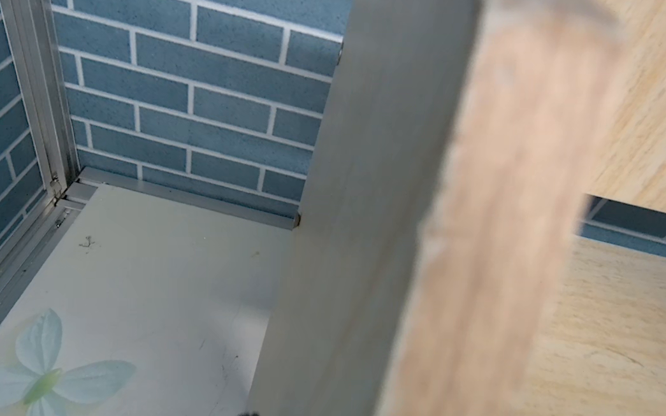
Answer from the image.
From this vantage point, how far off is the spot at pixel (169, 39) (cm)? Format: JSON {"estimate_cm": 40.6}
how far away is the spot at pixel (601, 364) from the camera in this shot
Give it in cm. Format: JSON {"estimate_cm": 16.9}
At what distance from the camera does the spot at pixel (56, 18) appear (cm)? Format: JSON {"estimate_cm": 40.0}
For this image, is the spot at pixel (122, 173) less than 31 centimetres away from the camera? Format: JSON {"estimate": false}
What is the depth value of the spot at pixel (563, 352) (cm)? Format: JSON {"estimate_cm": 16.9}
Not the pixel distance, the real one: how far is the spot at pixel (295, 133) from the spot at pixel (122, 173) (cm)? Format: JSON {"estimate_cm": 24.1}
